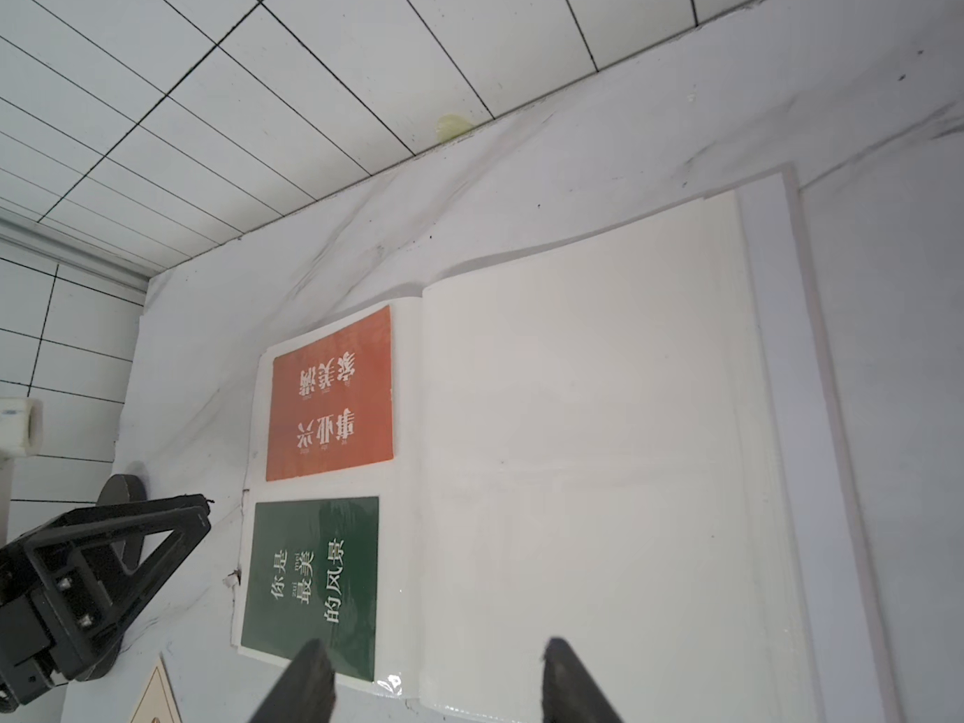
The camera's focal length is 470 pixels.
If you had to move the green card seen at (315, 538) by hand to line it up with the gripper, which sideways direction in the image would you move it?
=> right
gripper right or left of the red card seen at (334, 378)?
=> right
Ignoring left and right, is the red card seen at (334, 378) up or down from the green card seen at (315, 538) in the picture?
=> up
